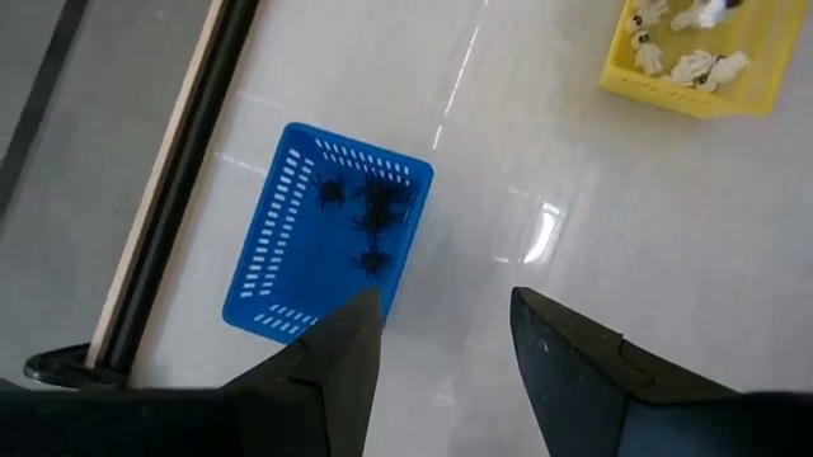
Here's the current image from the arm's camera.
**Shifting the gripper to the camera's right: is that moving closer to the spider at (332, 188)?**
no

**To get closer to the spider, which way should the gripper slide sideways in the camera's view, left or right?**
left

